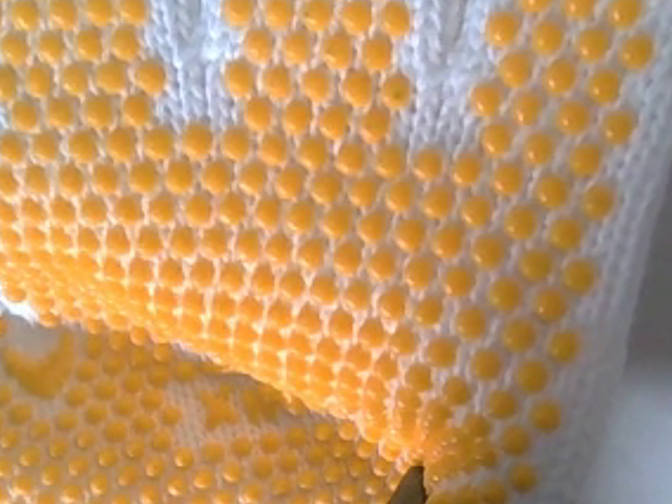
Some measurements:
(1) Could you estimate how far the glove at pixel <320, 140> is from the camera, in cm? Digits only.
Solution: 10.1
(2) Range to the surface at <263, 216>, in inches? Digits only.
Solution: 4.2
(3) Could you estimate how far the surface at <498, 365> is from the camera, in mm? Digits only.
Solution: 95
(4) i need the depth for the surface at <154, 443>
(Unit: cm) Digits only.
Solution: 14.0
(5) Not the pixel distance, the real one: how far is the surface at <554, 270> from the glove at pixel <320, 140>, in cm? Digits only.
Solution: 2.9
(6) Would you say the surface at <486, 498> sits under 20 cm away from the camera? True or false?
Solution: True.
